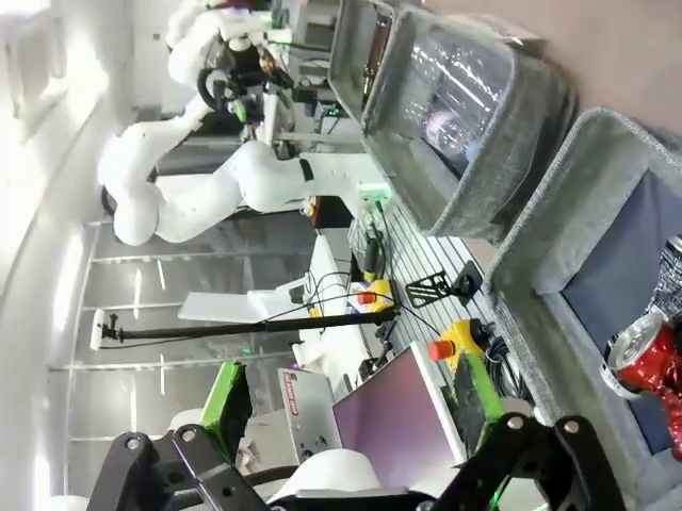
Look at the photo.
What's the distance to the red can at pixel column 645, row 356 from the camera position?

0.21 metres.

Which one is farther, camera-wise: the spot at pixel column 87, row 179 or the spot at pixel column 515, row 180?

The spot at pixel column 87, row 179.

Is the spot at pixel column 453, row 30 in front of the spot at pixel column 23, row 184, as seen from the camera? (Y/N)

Y.

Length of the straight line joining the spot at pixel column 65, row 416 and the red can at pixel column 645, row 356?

4.05 metres.

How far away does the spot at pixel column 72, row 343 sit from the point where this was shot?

3.16 metres.

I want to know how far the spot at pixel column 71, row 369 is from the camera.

3.01 metres.

